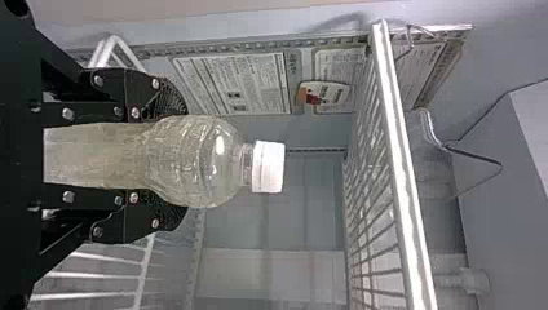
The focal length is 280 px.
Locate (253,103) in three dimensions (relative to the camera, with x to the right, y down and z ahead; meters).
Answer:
(-0.037, -0.076, 0.429)

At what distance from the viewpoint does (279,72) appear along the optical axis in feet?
1.19

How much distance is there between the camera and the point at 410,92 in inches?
15.22

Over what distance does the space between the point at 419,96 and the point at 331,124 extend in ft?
0.45

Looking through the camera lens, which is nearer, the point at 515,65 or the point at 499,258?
the point at 515,65

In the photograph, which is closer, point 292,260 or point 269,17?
point 269,17

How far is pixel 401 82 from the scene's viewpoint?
0.37m

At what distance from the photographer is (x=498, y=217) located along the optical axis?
15.31 inches

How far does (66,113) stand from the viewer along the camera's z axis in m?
0.11

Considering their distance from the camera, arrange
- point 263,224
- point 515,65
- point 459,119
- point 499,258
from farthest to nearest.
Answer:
point 263,224
point 459,119
point 499,258
point 515,65

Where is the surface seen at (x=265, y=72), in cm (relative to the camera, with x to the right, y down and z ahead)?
(-1.7, -10.5, 36.3)

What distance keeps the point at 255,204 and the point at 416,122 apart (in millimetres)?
386

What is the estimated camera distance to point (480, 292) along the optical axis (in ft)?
1.33

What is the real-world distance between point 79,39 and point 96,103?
27.5 cm

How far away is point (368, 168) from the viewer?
0.32 metres

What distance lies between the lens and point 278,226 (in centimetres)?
53.6

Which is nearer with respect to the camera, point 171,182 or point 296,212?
point 171,182

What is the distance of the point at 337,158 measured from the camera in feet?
1.86

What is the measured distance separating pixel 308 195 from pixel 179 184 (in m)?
0.43

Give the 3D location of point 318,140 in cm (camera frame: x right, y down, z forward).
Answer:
(7.5, -2.5, 52.2)

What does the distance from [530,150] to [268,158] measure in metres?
0.36

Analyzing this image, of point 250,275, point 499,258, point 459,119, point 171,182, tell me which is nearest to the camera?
point 171,182

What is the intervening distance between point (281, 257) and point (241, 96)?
29.2 centimetres
